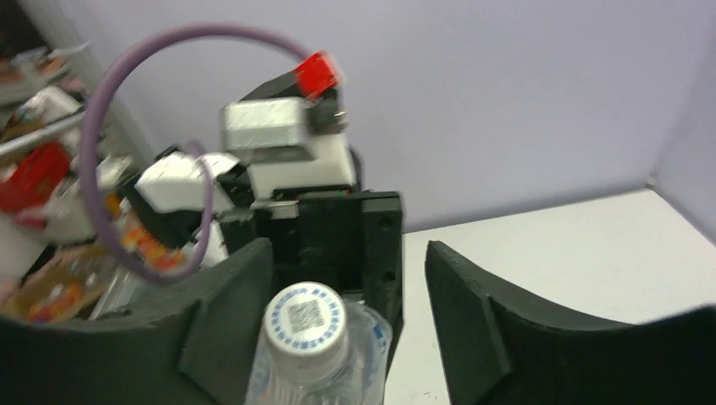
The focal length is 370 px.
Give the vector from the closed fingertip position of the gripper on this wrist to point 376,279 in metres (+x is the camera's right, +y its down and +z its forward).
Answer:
(0.015, 0.026, 0.058)

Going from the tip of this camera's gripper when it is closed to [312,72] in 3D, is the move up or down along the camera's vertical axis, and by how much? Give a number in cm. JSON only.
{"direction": "up", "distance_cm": 8.4}

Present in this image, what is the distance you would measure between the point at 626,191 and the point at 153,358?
101.3cm

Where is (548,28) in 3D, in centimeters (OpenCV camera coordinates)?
(32.1, -28.9, 60.3)

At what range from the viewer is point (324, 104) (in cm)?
18.2

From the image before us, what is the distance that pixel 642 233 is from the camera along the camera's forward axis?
73.9 cm

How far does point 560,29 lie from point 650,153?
1.256 ft

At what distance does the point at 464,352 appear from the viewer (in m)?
0.099

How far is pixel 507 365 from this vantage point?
71 millimetres

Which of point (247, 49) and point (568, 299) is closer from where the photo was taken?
point (247, 49)

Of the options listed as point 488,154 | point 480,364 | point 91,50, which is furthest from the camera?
point 488,154

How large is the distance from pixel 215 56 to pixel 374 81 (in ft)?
0.881

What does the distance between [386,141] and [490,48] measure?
0.244m

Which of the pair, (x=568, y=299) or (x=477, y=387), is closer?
(x=477, y=387)

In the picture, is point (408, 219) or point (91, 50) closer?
point (91, 50)

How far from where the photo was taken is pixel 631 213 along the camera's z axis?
78.2 cm

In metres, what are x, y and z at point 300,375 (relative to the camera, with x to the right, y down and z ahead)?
(-0.019, 0.061, 0.128)

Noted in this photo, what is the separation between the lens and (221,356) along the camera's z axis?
3.71 inches

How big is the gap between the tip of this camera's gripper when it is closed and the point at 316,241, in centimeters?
7.6

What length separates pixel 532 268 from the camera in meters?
0.730

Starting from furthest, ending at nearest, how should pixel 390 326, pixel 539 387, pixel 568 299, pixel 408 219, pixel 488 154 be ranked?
1. pixel 408 219
2. pixel 488 154
3. pixel 568 299
4. pixel 390 326
5. pixel 539 387

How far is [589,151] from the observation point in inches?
30.08

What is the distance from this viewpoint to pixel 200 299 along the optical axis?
8.5cm

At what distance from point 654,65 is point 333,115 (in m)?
0.753

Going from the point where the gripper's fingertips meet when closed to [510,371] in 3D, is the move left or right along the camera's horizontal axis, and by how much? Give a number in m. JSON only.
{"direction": "right", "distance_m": 0.033}

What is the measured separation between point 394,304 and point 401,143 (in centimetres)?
54.3

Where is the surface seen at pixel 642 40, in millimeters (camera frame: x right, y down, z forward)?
(494, -279, 623)
